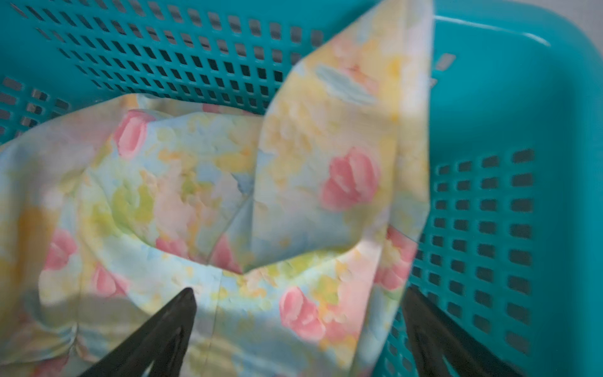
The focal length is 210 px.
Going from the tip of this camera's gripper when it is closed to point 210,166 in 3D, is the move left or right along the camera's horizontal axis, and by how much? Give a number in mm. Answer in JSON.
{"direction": "left", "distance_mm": 66}

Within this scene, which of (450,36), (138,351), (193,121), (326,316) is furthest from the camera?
(193,121)

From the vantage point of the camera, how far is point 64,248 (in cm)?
16.3

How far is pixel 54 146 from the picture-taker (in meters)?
0.169

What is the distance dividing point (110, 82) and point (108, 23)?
72 mm

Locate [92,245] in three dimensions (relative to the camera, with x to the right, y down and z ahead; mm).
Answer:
(-155, 44, 159)

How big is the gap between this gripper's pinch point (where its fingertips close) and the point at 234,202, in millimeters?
89

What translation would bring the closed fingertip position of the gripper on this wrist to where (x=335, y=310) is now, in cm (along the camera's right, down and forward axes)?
(2.4, 2.7, 4.3)

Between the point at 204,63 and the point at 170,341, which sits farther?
the point at 204,63

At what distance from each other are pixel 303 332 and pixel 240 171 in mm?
113

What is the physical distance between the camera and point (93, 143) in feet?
0.567

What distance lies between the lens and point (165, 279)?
159 millimetres

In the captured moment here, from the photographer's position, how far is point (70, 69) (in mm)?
171

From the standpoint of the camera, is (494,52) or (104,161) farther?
(104,161)

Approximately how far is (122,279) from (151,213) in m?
0.052

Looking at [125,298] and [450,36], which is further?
[125,298]

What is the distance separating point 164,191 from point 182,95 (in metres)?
0.081

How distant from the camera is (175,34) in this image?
0.131 meters

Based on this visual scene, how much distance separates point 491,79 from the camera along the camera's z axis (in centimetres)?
10.5

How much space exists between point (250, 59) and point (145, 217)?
0.130 metres

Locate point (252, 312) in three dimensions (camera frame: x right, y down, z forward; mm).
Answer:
(-32, 85, 147)

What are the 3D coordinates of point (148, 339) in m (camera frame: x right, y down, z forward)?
(-0.047, 0.046, 0.067)

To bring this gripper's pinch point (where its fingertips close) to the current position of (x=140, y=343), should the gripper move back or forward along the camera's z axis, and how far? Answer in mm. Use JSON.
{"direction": "back", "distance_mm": 30}

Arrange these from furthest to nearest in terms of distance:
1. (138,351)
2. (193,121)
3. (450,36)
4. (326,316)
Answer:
(193,121)
(326,316)
(450,36)
(138,351)

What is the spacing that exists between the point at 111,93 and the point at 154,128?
0.088 meters

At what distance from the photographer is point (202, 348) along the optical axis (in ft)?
0.501

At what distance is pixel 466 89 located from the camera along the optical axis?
115 millimetres
